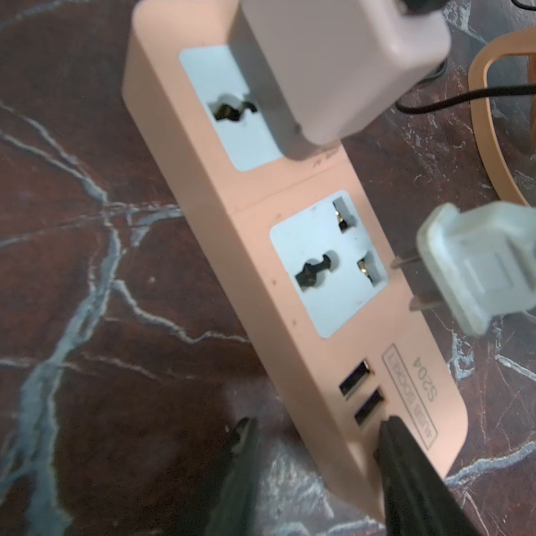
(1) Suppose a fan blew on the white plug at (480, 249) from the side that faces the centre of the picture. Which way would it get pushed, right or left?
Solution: Right
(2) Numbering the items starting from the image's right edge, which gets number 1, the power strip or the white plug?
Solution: The white plug
